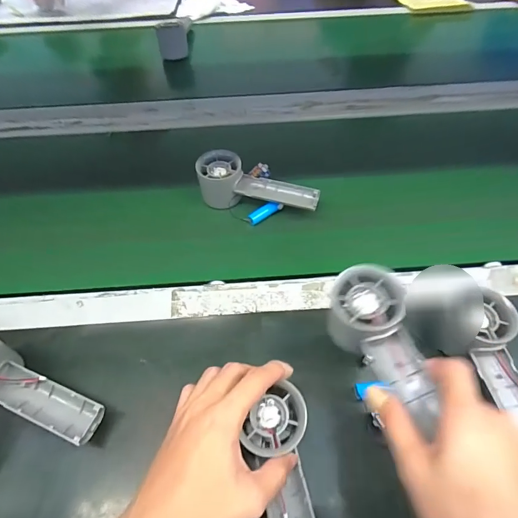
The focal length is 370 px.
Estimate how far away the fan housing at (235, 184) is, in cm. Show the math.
Opposite edges: (200, 188), (319, 190)
Real size ≈ 15.5 cm
Size in pixels = √((319 - 200)² + (190 - 188)²) = 119 px
Depth = focal length · real size / size in pixels = 370 · 15.5 / 119 = 48.2 cm
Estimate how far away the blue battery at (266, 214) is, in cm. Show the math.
Opposite edges: (250, 223), (282, 204)
Real size ≈ 4.9 cm
Size in pixels = √((282 - 250)² + (223 - 204)²) = 37 px
Depth = focal length · real size / size in pixels = 370 · 4.9 / 37 = 49.0 cm
